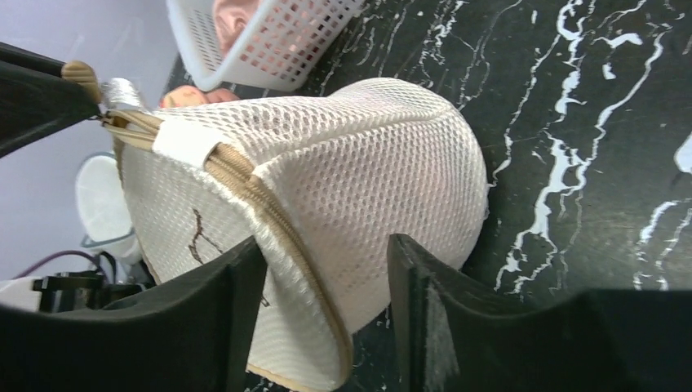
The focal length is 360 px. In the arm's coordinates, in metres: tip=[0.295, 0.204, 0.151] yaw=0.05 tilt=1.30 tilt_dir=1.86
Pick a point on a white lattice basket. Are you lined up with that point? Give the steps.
White lattice basket: pixel (294, 28)
Spot straight below the gripper: (326, 240)
Offset right in the image ≈ -0.103 m
Offset up in the image ≈ 0.228 m
Image right, in the arm's axes = (cos(yaw), sin(yaw)) = (cos(0.05), sin(0.05)) = (0.999, 0.050)
Image up, in the arm's axes = (-sin(yaw), cos(yaw)) = (-0.050, 0.999)
Move = offset right × image right + offset up × image up = -0.103 × (0.999, 0.050) + 0.228 × (-0.050, 0.999) = (-0.114, 0.223) m
Target = tip + move = (0.295, 0.204) + (-0.114, 0.223) = (0.181, 0.427) m
Length of the move = √((-0.114)² + 0.223²) = 0.250 m
Lined up (within 0.02 m)? 0.250 ≥ 0.02, so no
